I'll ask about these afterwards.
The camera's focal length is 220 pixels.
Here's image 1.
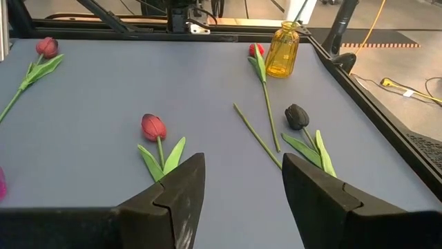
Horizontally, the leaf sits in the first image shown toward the right.
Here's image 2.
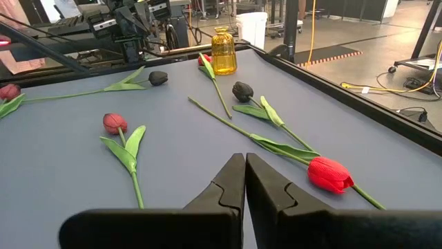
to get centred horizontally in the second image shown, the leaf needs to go right.
